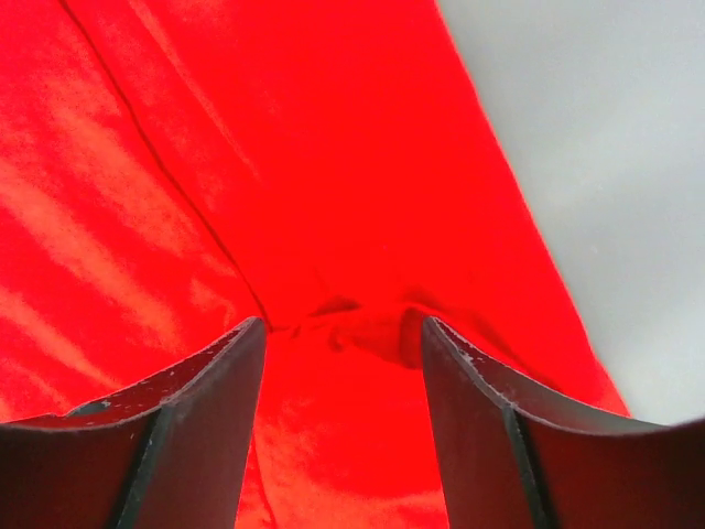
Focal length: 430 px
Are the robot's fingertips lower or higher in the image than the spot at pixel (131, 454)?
higher
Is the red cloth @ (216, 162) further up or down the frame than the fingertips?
up
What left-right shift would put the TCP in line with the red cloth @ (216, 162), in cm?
4.6 cm left
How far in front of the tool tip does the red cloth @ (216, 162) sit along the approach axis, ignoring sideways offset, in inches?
2.0 in
